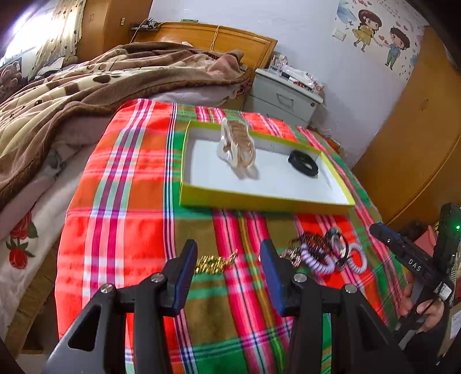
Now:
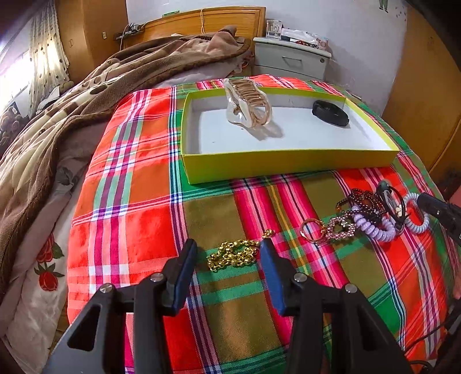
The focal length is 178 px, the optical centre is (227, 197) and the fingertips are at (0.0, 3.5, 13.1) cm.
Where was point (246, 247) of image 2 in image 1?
[217, 261]
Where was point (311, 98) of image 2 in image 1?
[291, 147]
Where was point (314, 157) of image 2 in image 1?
[280, 203]
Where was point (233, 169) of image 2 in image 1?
[216, 201]
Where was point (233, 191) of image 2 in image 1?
[213, 218]
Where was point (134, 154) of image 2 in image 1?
[134, 164]
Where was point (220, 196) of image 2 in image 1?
[203, 220]
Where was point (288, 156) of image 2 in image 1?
[260, 199]
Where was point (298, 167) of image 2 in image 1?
[265, 208]
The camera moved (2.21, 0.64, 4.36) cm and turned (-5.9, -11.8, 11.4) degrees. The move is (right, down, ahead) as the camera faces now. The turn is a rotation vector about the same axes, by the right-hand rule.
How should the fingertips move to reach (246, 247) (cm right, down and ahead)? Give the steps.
Same point in image 1: (217, 261)
Lens distortion: small
With the camera's turn undone = (217, 261) rotated by (5.9, 11.8, -11.4) degrees = (264, 239)
Parallax in x = 264 - 246 = 18 px
Pixels from centre = 264 - 227 = 37 px
Depth = (focal length * move right - pixels from centre * move ahead) / parallax = (178 * 2.21 - 37 * 4.36) / 18 = (393.38 - 161.32) / 18 = 232.06 / 18 = 12.9 cm
Right of the camera = (x - centre x) * depth / focal length = (246 - 227) * 12.9 / 178 = 1.4 cm
Down from the camera = (y - centre y) * depth / focal length = (247 - 197) * 12.9 / 178 = 3.6 cm
Offset = (right, down, depth) - fingertips = (1.4, 3.6, 12.9) - (0.0, 3.5, 13.1) = (1.4, 0.1, -0.2) cm
Between the fingers? yes
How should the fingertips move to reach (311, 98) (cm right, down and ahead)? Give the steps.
Same point in image 1: (291, 147)
Lens distortion: too large to triangulate
Estimated depth ≈ 23.7 cm
Right of the camera ≈ 14.0 cm
Down from the camera ≈ -16.6 cm
Offset = (right, down, depth) - fingertips = (14.0, -16.6, 23.7) - (0.0, 3.5, 13.1) = (14.0, -20.1, 10.6) cm
Between the fingers? no
